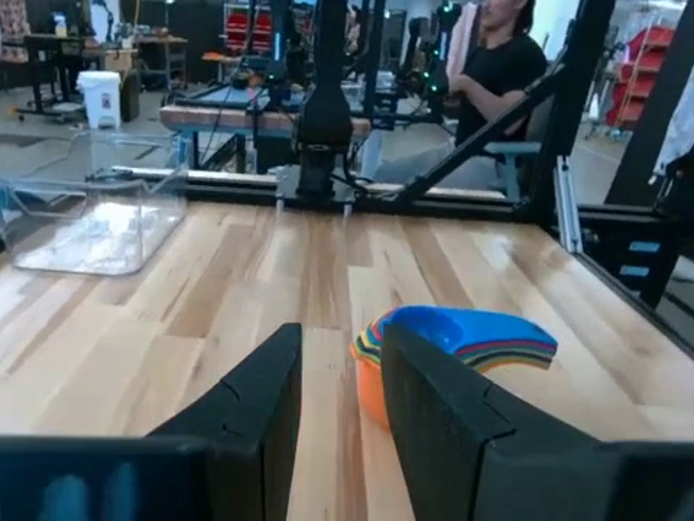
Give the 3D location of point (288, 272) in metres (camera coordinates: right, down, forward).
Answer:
(-0.069, 0.014, 0.541)

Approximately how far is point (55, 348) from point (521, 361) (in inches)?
14.43

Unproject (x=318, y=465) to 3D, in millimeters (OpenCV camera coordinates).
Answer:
(-18, 131, 297)

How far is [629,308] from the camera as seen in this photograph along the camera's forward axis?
21.32 inches

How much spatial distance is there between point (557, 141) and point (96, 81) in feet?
15.042

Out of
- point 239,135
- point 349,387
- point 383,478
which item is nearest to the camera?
point 383,478

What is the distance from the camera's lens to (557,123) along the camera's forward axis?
71.4cm

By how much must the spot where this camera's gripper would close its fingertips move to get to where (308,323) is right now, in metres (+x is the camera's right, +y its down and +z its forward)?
(-0.038, 0.040, 0.338)

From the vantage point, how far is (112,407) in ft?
1.047

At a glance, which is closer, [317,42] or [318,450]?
[318,450]

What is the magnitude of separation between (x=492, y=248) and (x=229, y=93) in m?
1.785

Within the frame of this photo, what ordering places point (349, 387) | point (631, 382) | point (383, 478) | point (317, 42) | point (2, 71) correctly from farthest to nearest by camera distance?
point (2, 71) → point (317, 42) → point (631, 382) → point (349, 387) → point (383, 478)

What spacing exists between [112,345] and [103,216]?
0.505 ft

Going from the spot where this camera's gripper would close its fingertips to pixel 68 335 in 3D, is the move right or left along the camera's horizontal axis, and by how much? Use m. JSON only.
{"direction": "left", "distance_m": 0.244}

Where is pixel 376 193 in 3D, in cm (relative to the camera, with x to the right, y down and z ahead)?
(4.8, -11.3, 79.9)

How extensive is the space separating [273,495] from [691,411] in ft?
1.435

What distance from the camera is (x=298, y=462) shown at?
0.297 meters

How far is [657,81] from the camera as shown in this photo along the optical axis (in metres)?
3.427

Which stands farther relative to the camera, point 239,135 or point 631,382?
point 239,135

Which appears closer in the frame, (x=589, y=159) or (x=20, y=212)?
(x=20, y=212)

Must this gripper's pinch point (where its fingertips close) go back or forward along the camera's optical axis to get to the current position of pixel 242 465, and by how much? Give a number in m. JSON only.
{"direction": "back", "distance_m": 0.063}

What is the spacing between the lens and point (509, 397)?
7.3 cm

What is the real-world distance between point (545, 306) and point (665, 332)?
11.5cm

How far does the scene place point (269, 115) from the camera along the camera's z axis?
5.513ft

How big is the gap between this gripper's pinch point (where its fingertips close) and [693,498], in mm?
76

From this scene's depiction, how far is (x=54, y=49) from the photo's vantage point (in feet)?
13.158

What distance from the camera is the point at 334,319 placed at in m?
0.462
